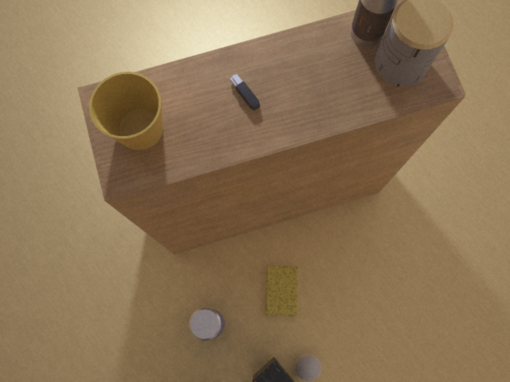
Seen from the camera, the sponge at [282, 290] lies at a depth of 116.1 cm.
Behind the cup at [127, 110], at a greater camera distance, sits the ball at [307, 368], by 38.3 cm.
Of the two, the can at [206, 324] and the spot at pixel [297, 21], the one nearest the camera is the can at [206, 324].
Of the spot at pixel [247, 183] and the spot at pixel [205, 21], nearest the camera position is the spot at pixel [247, 183].
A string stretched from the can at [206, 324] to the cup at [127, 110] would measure 52.2 cm.
